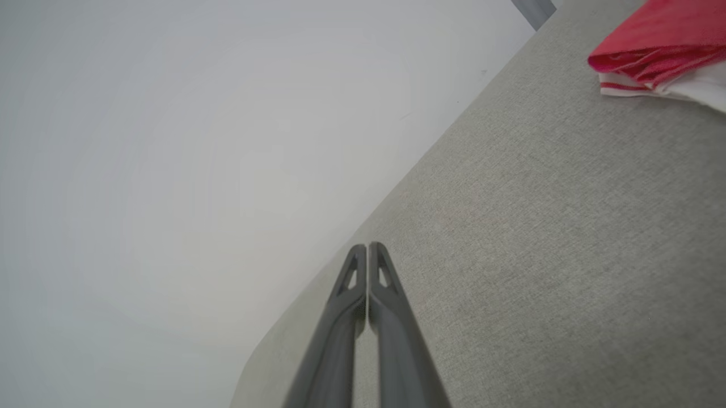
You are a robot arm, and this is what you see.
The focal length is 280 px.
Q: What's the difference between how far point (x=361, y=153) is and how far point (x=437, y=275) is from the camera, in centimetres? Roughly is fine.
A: 31 centimeters
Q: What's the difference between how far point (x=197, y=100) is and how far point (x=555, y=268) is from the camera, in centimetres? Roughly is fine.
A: 32 centimeters
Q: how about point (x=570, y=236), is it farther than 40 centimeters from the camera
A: No
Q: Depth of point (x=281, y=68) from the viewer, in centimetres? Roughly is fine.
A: 48 centimeters
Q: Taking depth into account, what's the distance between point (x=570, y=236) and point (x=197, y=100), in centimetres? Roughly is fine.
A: 57 centimeters
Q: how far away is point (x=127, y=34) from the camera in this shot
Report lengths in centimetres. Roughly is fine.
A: 43 centimeters
